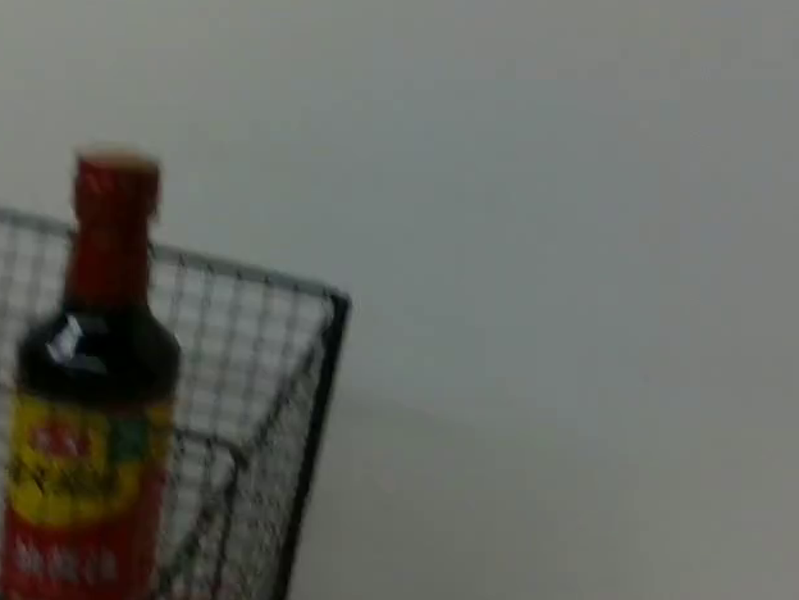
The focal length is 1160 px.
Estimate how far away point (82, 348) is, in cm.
43.9
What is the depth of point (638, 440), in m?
0.611
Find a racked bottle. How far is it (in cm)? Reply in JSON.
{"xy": [97, 373], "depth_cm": 44.2}
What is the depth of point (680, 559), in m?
0.636
